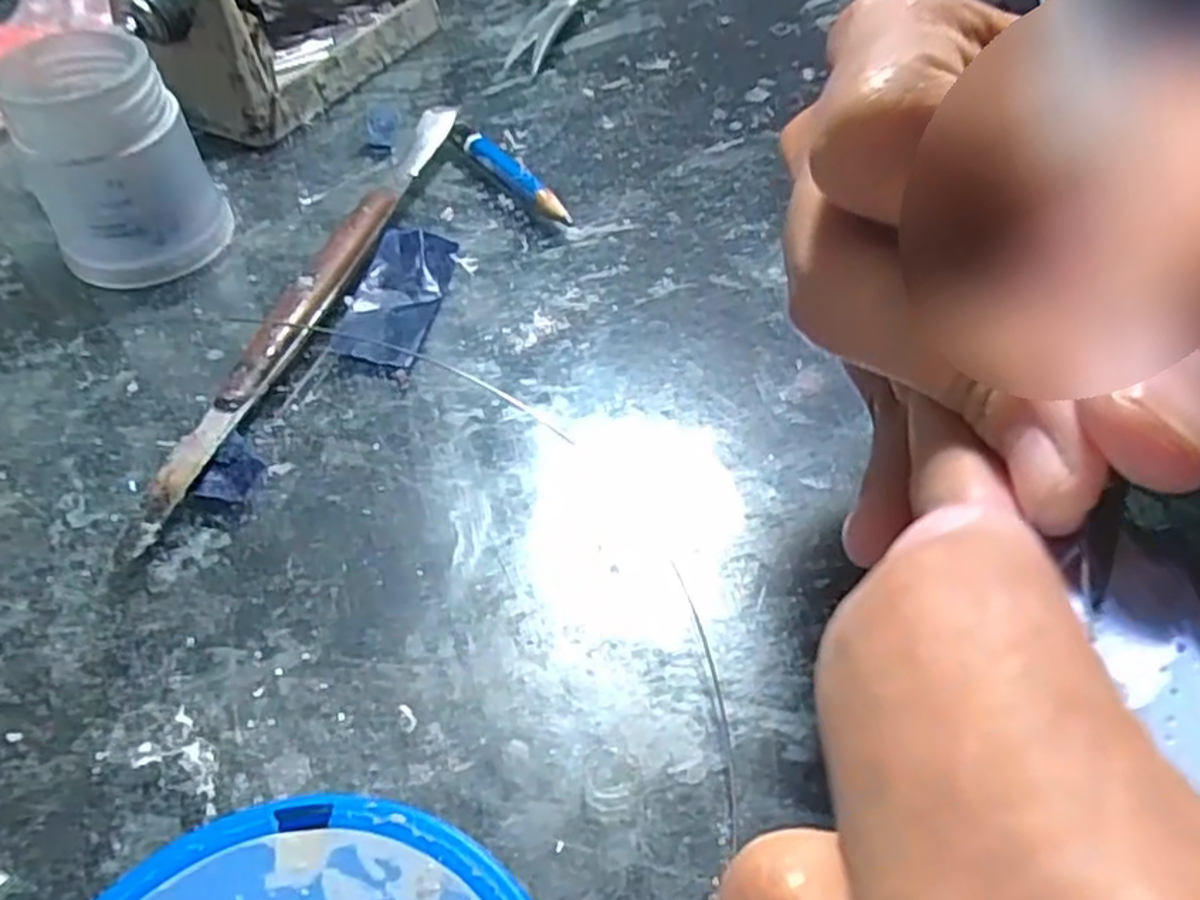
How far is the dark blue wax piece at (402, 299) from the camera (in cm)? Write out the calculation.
Edge pixels: (429, 232), (367, 365)
Physical size across the view ≈ 3.9 cm
Apparent size = sqrt((429 - 367)^2 + (365 - 232)^2) = 147 px
Focal length ≈ 870 px
Depth = focal length * physical size / apparent size = 870 * 3.9 / 147 = 23.1 cm
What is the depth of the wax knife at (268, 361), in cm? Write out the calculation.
Edge pixels: (456, 109), (118, 549)
Physical size across the view ≈ 14.4 cm
Apparent size = sqrt((456 - 118)^2 + (549 - 109)^2) = 555 px
Depth = focal length * physical size / apparent size = 870 * 14.4 / 555 = 22.6 cm
